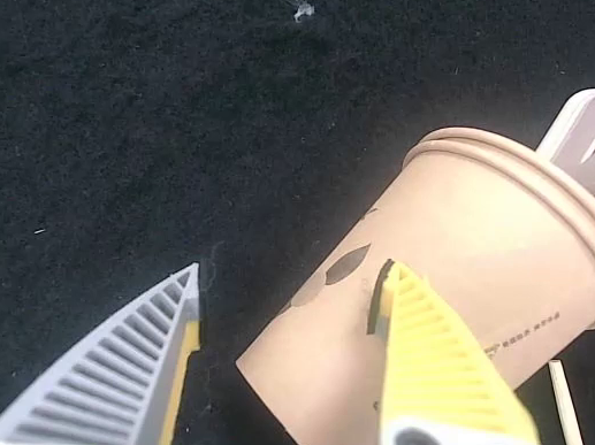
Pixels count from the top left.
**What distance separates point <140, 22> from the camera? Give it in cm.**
Approx. 17.7 centimeters

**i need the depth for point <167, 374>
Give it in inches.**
Approx. 4.0 inches

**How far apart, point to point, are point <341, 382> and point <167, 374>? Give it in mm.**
Approx. 44 millimeters

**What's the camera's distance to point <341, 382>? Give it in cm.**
Approx. 12.6 centimeters

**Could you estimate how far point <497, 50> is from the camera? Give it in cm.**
Approx. 21.8 centimeters

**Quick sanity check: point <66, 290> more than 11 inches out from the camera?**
No

